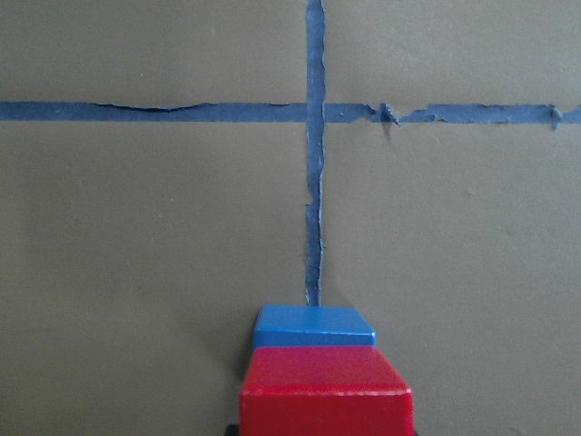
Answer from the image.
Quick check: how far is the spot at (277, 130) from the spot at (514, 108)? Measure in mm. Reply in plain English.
My estimate is 125 millimeters.
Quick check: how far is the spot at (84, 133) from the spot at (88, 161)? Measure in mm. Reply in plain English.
My estimate is 15 millimeters.
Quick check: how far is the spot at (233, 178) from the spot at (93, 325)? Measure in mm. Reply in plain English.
My estimate is 106 millimeters.
